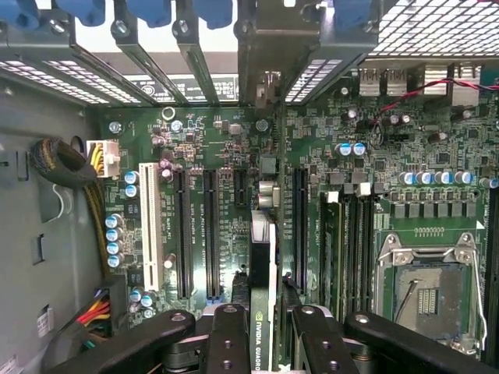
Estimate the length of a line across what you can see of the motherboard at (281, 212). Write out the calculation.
Physical span ≈ 27.5 cm
Edge pixels: (106, 201), (488, 225)
Span in pixels = √((488 - 106)² + (225 - 201)²) = 383 px
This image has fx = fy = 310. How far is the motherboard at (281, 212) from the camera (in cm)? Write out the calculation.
Depth = focal length · physical span / span in pixels = 310 · 27.5 / 383 = 22.3 cm
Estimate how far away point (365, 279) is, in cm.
21.9
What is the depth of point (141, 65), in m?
0.12
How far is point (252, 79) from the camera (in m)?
0.15
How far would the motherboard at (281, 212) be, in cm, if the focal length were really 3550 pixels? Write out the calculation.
Depth = focal length · physical span / span in pixels = 3550 · 27.5 / 383 = 254.9 cm
